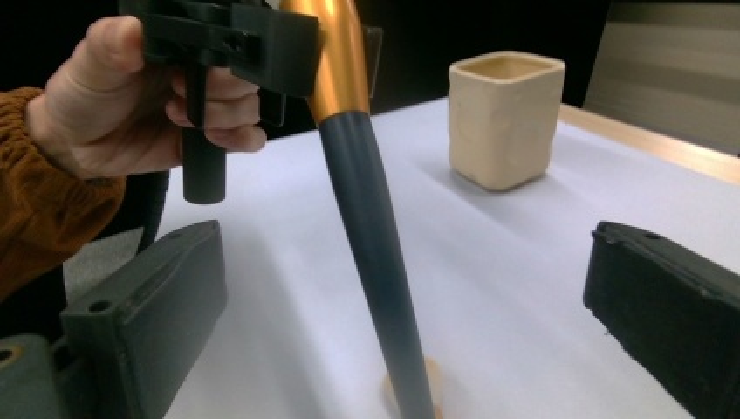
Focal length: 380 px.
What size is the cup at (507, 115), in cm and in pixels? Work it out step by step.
Actual size ≈ 13.7 cm
Endpoints: (507, 51), (507, 189)
Apparent size = 189 - 51 = 138 px
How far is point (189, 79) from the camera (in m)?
0.154
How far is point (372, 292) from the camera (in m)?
0.117
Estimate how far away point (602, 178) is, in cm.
36.4
